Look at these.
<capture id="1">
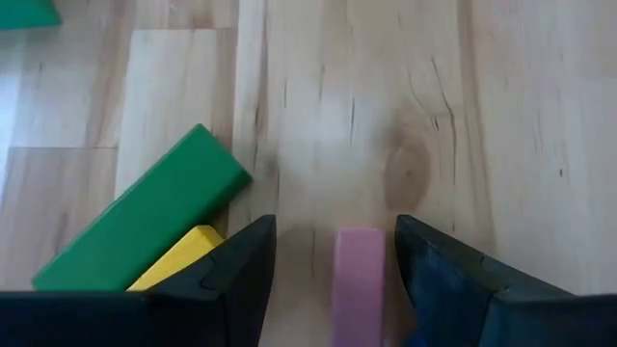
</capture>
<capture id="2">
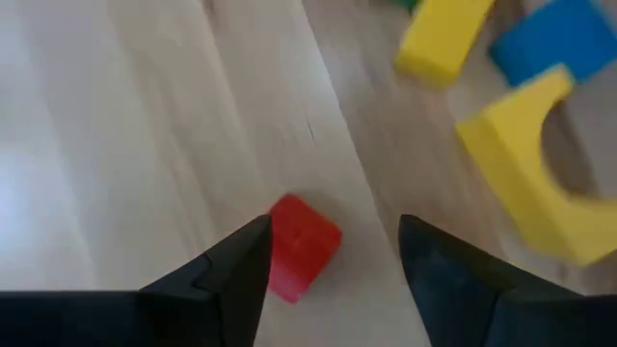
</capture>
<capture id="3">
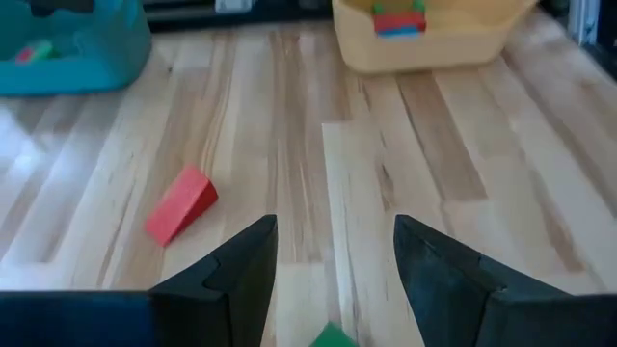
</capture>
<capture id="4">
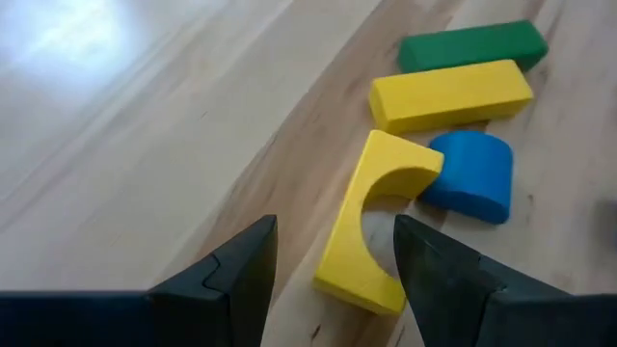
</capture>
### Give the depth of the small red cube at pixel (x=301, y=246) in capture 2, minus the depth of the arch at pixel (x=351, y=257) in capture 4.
2.2 cm.

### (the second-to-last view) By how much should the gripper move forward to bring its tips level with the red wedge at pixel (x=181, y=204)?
13.3 cm.

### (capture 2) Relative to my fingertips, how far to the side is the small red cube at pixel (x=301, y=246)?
1.4 cm left.

